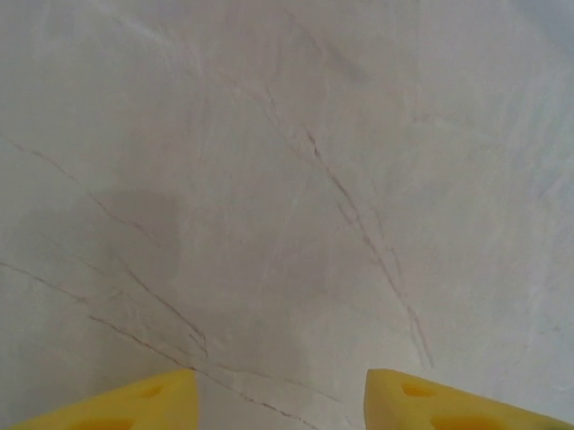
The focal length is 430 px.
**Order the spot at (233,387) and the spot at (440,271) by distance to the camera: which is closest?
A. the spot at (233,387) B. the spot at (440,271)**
A. the spot at (233,387)

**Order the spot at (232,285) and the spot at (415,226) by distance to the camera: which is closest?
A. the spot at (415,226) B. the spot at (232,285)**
B. the spot at (232,285)

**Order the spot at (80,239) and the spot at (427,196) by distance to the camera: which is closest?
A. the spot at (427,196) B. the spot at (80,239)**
B. the spot at (80,239)

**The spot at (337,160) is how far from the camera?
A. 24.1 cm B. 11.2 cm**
B. 11.2 cm

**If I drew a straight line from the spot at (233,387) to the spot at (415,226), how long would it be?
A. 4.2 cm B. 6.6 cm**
B. 6.6 cm

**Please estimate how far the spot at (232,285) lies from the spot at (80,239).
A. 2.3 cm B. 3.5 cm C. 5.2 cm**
B. 3.5 cm

